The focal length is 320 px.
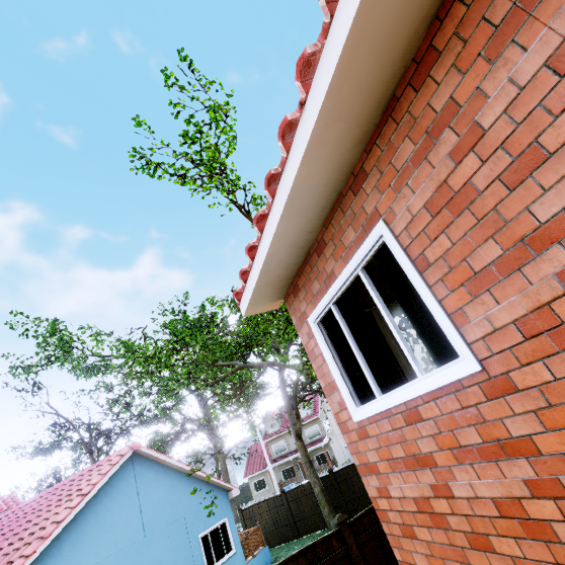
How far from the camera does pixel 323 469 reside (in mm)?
36472

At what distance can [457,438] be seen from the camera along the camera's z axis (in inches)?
101

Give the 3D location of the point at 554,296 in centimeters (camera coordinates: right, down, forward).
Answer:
(151, 8, 178)

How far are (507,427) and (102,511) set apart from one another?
13.7 metres

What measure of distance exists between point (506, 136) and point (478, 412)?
1868mm

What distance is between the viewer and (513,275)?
195 cm

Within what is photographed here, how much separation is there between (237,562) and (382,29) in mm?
19197

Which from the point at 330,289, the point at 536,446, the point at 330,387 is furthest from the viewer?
the point at 330,387

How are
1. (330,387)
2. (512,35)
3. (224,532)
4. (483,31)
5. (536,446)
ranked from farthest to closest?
(224,532) → (330,387) → (536,446) → (483,31) → (512,35)

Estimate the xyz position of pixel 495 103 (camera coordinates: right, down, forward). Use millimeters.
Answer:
(1239, -1039, 1858)

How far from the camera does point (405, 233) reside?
2641 millimetres

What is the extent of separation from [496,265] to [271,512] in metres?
22.5

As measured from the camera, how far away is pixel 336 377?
13.2ft

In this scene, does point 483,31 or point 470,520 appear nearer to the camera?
point 483,31

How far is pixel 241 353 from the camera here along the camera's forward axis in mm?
19684

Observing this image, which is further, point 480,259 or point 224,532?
point 224,532

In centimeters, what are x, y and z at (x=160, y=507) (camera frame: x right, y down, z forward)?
(-485, 897, 1302)

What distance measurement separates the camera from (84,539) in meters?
10.4

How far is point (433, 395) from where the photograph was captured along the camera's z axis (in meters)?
2.70

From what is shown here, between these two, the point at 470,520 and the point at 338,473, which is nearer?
the point at 470,520

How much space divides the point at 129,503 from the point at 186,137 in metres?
13.0

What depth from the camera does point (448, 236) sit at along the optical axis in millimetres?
2298

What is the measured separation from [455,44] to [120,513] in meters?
15.3
